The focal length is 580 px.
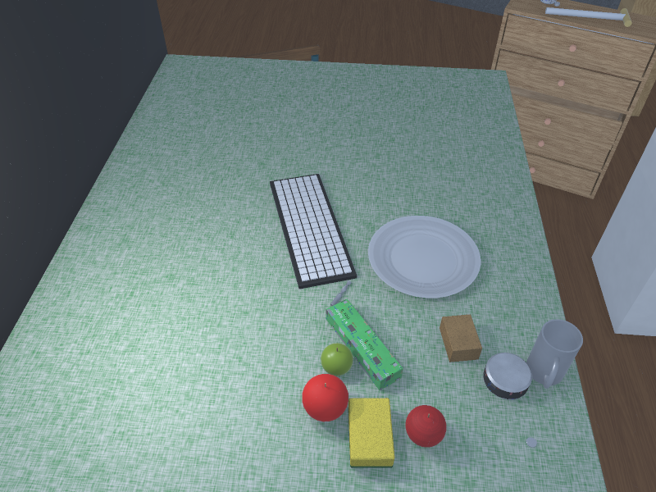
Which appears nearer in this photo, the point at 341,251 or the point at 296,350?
the point at 296,350

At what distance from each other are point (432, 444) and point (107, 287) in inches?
29.59

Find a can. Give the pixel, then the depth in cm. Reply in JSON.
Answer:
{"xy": [507, 375], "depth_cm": 107.2}

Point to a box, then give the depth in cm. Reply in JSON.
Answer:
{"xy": [364, 344], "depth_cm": 111.6}

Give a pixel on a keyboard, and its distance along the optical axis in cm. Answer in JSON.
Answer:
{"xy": [312, 232], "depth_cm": 135.3}

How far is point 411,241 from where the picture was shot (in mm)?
1352

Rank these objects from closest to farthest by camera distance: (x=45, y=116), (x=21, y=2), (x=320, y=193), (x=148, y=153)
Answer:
(x=21, y=2), (x=45, y=116), (x=320, y=193), (x=148, y=153)

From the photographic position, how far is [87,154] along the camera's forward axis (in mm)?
1448

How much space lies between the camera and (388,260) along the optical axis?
4.289 feet

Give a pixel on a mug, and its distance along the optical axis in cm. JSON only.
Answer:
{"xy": [551, 357], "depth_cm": 103.9}

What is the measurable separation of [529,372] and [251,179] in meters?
0.827

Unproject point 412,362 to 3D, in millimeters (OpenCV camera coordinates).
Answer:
(164, 228, 1131)

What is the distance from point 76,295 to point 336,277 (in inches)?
21.99

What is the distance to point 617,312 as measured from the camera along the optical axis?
7.364 ft

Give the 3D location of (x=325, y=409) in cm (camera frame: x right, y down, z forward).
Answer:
(-0.5, 28.1, 99.7)

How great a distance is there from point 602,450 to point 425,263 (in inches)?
44.90

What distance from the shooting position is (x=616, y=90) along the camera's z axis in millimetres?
2408

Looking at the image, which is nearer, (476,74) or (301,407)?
(301,407)

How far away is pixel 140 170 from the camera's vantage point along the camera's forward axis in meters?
1.534

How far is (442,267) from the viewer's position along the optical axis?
1296 millimetres

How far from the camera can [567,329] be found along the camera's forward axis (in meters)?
1.069
